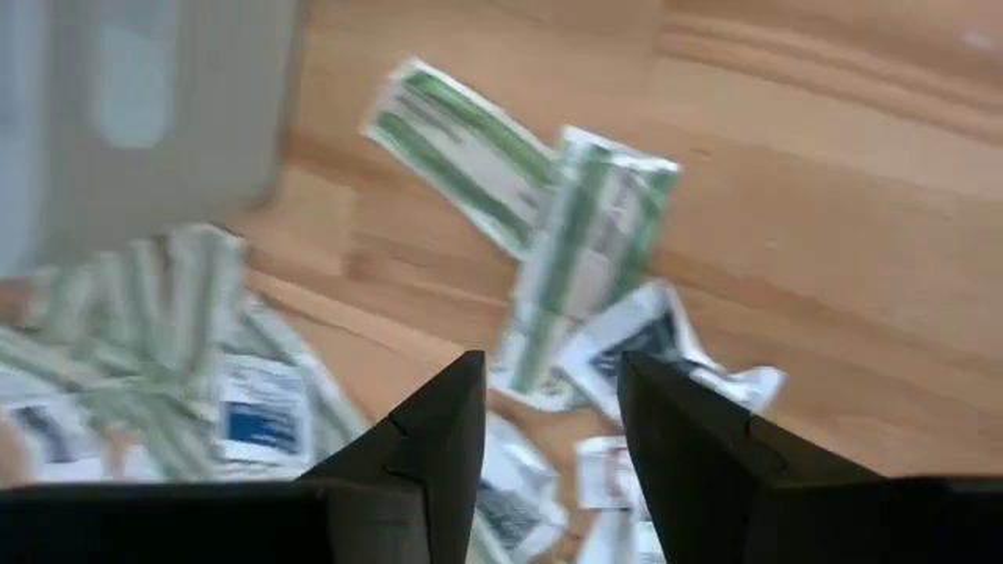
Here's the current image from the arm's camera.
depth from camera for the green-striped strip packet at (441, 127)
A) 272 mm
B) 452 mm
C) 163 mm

C)

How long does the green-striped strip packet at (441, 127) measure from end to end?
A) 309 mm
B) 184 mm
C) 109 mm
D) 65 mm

D)

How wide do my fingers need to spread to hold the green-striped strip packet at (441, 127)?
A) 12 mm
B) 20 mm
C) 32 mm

C)

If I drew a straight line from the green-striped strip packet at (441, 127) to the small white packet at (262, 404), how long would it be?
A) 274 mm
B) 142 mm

B)

